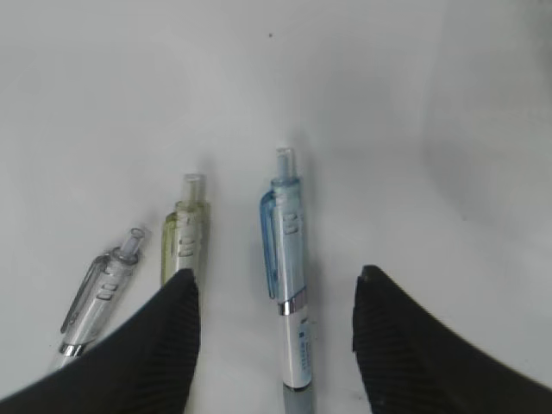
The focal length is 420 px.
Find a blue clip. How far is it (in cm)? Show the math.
Location: (267, 202)
Endpoints: (266, 193), (271, 298)
Size in pixels = √((271 - 266)² + (298 - 193)²) = 105 px
Real size ≈ 4.3 cm
Depth = focal length · real size / size in pixels = 420 · 4.3 / 105 = 17.2 cm
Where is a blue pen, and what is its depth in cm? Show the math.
Location: (282, 226)
Endpoints: (268, 282), (305, 280)
Size in pixels = √((305 - 268)² + (282 - 280)²) = 37 px
Real size ≈ 1.5 cm
Depth = focal length · real size / size in pixels = 420 · 1.5 / 37 = 17.0 cm
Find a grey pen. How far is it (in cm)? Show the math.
Location: (109, 271)
Endpoints: (78, 290), (113, 309)
Size in pixels = √((113 - 78)² + (309 - 290)²) = 40 px
Real size ≈ 1.6 cm
Depth = focal length · real size / size in pixels = 420 · 1.6 / 40 = 16.8 cm
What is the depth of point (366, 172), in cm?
15.7
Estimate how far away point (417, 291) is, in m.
0.166
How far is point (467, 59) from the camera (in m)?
0.144
